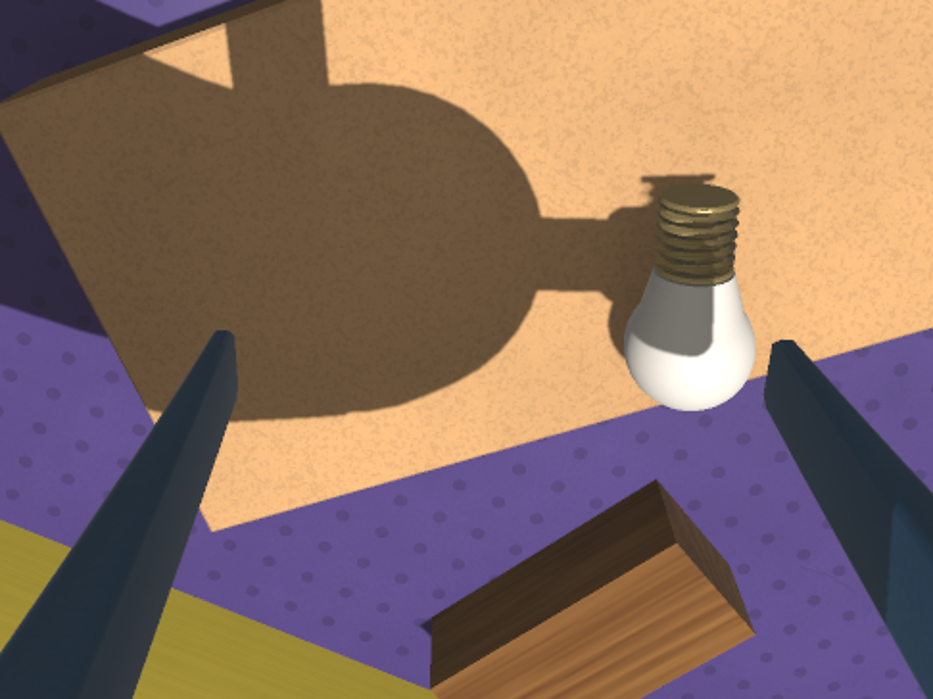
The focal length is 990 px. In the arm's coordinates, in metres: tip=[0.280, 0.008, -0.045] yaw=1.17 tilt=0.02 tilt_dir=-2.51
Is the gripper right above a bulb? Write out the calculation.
Bulb: at (692, 306)
Spot straight below the gripper: (490, 227)
Gap right in the picture ≈ 0.034 m
Gap up in the picture ≈ -0.006 m
Picture right, in the arm's axes = (cos(yaw), sin(yaw)) = (cos(1.17), sin(1.17)) = (0.390, 0.921)
Picture up, in the arm's axes = (-sin(yaw), cos(yaw)) = (-0.921, 0.390)
Move = gap right × picture right + gap up × picture up = 0.034 × (0.390, 0.921) + (-0.006) × (-0.921, 0.390) = (0.019, 0.029) m
Goal = tip + move = (0.280, 0.008) + (0.019, 0.029) = (0.299, 0.037) m
Distance to move = √(0.019² + 0.029²) = 0.035 m
Lined up (within 0.02 m)? 0.035 ≥ 0.02, so no
